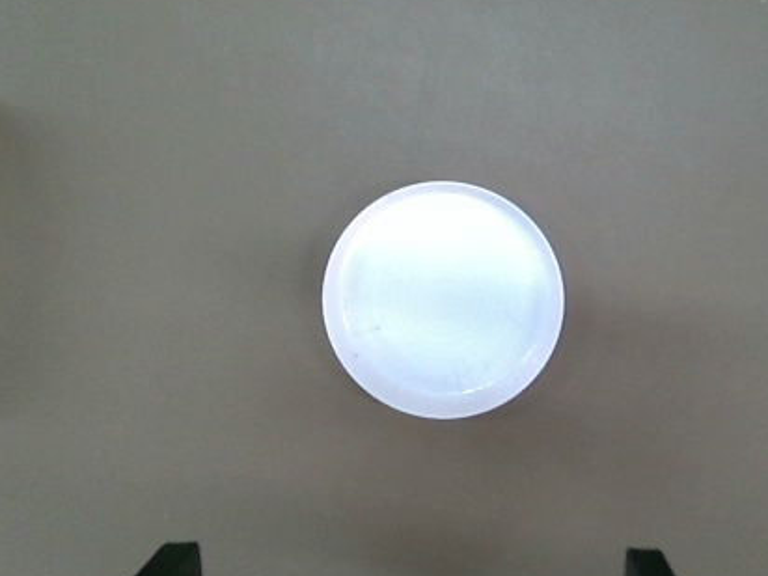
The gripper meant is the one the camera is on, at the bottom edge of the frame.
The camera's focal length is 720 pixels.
Guess how far the pink round plate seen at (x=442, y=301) is from the lens.
[a] 12.9 centimetres
[b] 6.2 centimetres
[c] 56.3 centimetres
[d] 27.0 centimetres
[c]
